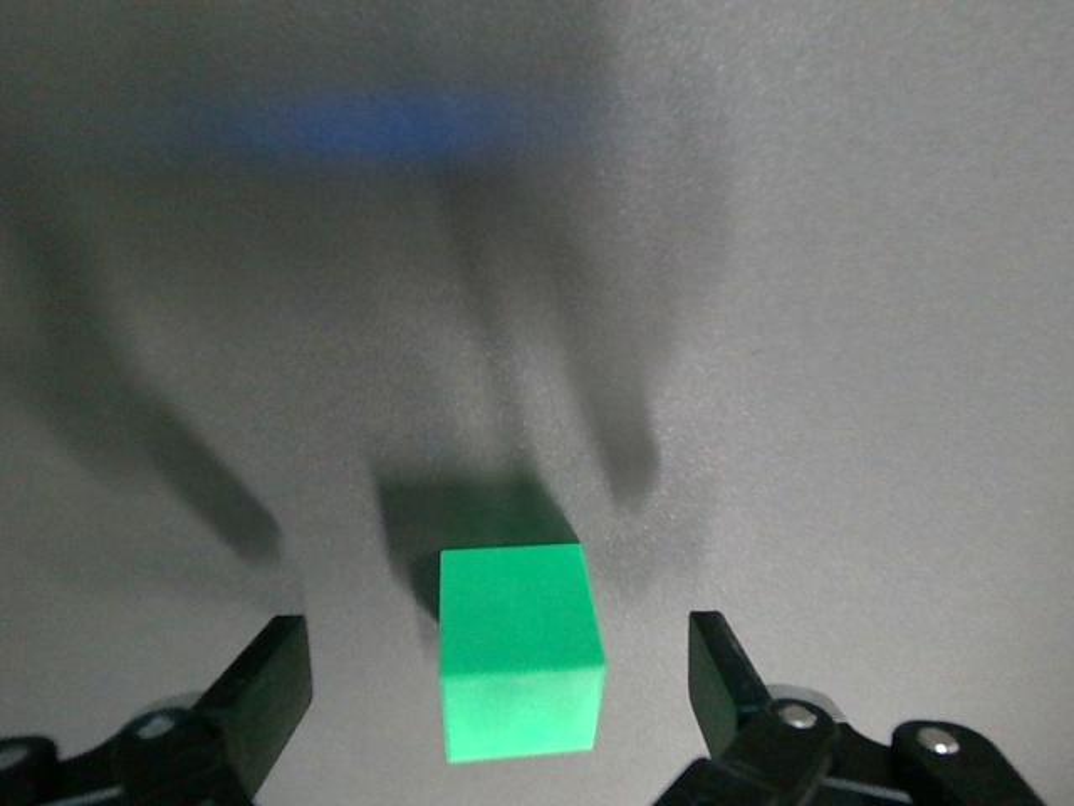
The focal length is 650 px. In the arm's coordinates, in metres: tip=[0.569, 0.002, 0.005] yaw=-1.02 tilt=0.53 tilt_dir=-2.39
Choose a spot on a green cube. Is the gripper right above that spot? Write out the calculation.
Green cube: pixel (517, 652)
Going straight down, the gripper lands at: (501, 656)
Offset right in the picture ≈ 0.004 m
Offset up in the picture ≈ 0.025 m
Picture right, in the arm's axes = (cos(yaw), sin(yaw)) = (cos(-1.02), sin(-1.02)) = (0.523, -0.852)
Picture up, in the arm's axes = (-sin(yaw), cos(yaw)) = (0.852, 0.523)
Move = offset right × picture right + offset up × picture up = 0.004 × (0.523, -0.852) + 0.025 × (0.852, 0.523) = (0.023, 0.010) m
Target = tip + move = (0.569, 0.002) + (0.023, 0.010) = (0.592, 0.012) m
Distance to move = √(0.023² + 0.010²) = 0.025 m
Lined up (within 0.02 m)? 0.025 ≥ 0.02, so no
